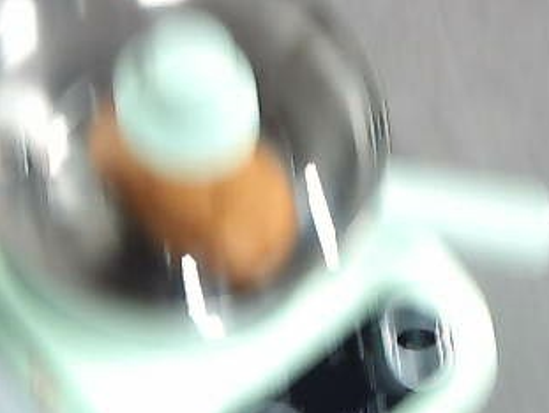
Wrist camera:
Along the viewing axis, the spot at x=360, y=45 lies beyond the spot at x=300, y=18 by 17 centimeters.
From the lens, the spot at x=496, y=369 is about 44 centimeters away.
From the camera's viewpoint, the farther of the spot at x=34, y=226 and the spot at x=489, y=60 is the spot at x=489, y=60.
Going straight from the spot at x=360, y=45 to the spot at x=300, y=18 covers 17 centimeters.
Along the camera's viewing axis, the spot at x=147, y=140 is 27 centimeters out.
